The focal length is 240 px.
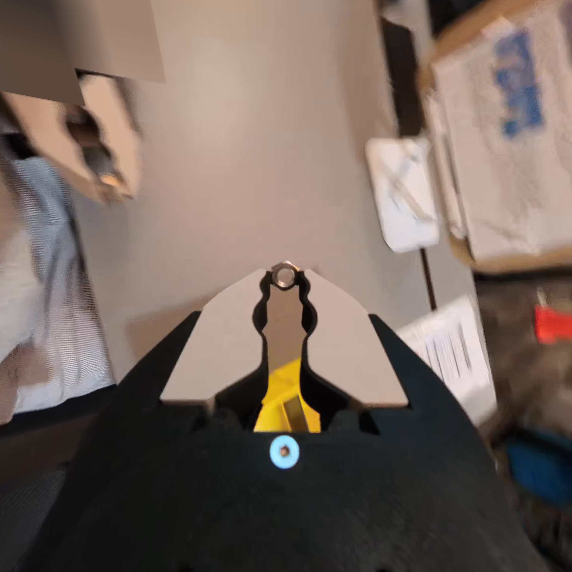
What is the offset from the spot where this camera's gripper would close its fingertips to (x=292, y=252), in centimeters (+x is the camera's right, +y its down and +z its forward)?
(1.1, -4.8, 25.0)

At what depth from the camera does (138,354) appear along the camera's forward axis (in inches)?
11.65

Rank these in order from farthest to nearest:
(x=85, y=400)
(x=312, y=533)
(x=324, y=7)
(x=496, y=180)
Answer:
(x=324, y=7) > (x=85, y=400) > (x=496, y=180) > (x=312, y=533)

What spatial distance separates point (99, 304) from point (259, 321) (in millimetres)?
279

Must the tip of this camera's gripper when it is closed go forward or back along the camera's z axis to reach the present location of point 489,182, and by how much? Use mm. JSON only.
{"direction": "forward", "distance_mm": 181}

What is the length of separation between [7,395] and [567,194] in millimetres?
720

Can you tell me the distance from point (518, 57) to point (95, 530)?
0.510m

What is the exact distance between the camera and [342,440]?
5.3 centimetres

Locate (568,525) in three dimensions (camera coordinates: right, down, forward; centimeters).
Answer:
(258.8, 218.7, 219.6)

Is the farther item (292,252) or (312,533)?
(292,252)

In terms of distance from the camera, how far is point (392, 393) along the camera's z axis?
2.64 inches

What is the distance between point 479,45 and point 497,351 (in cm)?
238.8

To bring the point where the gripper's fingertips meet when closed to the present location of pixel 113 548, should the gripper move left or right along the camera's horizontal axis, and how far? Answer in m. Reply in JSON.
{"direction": "left", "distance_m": 0.027}

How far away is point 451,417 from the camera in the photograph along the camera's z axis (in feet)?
0.202

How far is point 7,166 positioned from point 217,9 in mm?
363

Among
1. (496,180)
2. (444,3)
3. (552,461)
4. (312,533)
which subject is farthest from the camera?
(552,461)

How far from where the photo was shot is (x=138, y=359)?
296mm

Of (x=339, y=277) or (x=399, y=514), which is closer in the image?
(x=399, y=514)

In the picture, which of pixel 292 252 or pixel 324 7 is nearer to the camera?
pixel 292 252

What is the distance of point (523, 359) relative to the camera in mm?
2125

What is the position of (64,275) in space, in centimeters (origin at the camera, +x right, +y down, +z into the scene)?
(-30.0, -1.5, 32.5)

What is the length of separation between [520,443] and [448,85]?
2634 mm

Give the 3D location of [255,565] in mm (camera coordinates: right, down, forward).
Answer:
(-5, 43, 37)

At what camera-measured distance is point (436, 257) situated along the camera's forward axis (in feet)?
1.803

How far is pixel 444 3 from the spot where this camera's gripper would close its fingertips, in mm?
2419

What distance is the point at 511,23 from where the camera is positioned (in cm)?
28.9

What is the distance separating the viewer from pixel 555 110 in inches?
11.02
